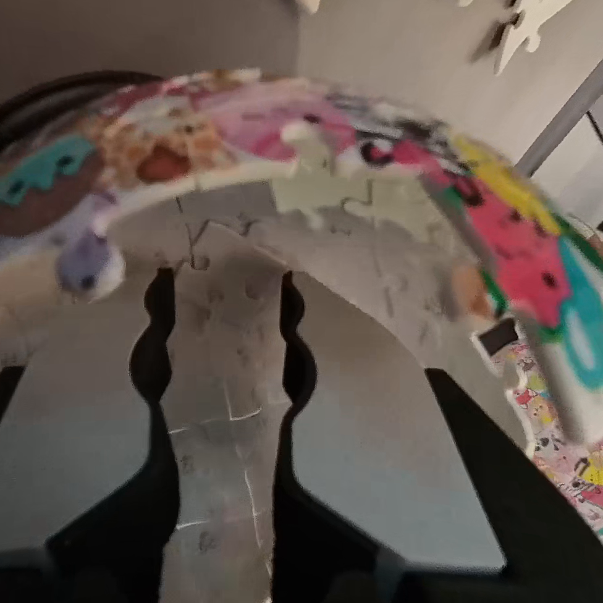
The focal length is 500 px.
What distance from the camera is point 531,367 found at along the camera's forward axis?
34.3 cm

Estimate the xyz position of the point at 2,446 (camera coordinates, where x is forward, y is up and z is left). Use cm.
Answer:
(6.9, -2.2, 4.6)

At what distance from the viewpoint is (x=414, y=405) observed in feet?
0.290

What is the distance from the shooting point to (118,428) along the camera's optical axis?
0.075m

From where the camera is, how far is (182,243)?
11.6 cm

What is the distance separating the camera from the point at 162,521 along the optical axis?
6.9cm

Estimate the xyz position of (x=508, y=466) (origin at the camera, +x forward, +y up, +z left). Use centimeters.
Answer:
(8.0, -2.5, -3.0)

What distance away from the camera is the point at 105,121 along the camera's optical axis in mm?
56

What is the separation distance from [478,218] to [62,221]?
0.135 feet

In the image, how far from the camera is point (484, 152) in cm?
6.7

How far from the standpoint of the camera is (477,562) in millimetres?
65

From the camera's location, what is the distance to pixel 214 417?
0.503 feet

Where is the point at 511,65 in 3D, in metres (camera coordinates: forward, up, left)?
(0.198, 0.086, -0.073)
